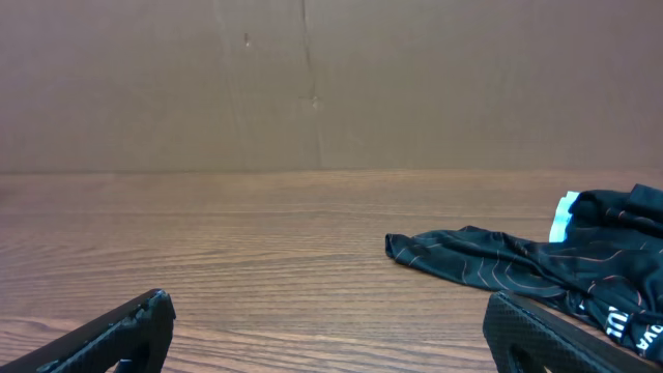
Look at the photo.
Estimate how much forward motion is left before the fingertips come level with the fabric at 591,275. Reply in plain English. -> Estimated 18.1 cm.
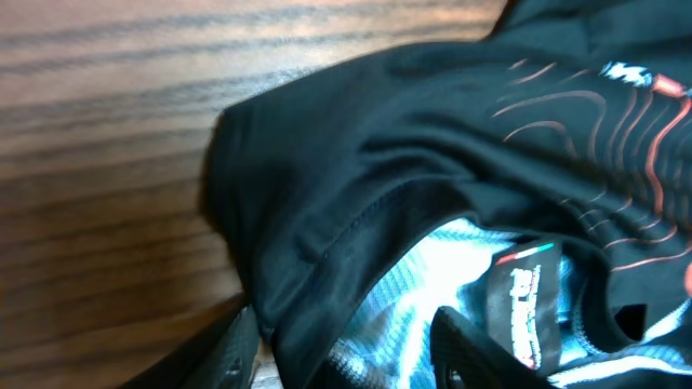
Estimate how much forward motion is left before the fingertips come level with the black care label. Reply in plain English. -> Estimated 1.7 cm.
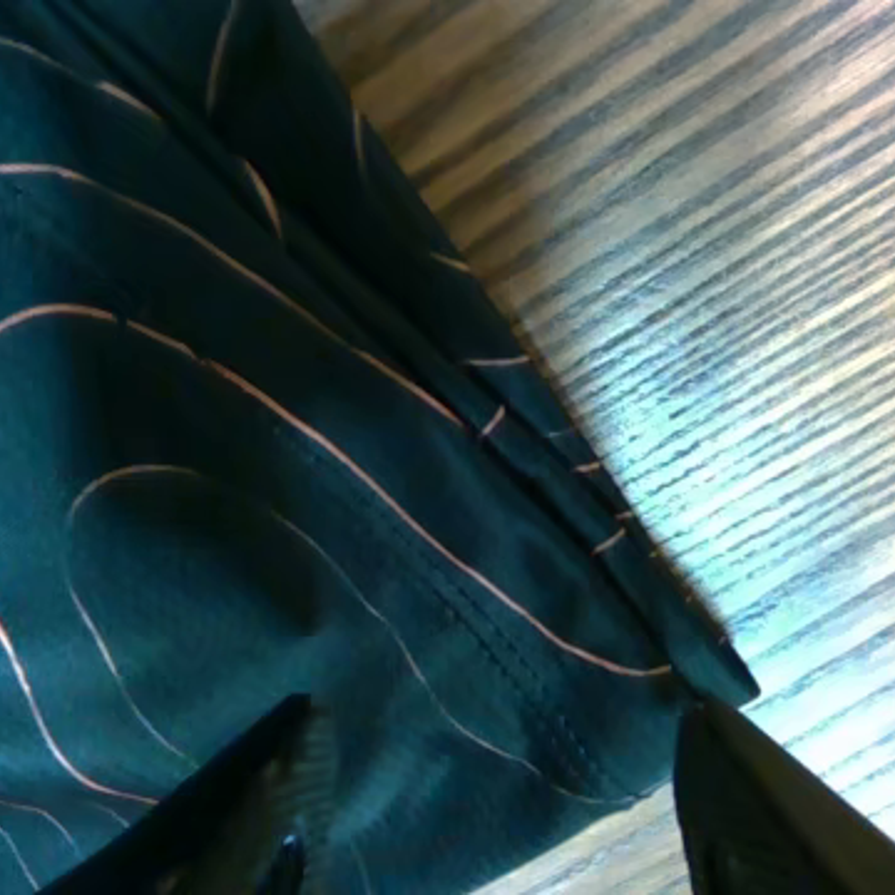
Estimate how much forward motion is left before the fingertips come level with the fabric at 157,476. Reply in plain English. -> Estimated 1.2 cm.
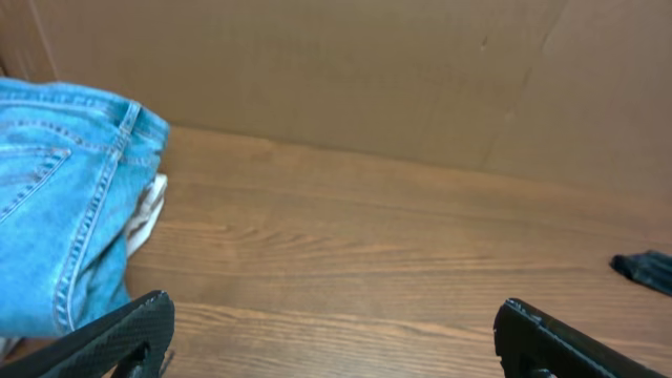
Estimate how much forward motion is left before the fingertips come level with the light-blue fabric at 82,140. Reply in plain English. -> Estimated 28.1 cm.
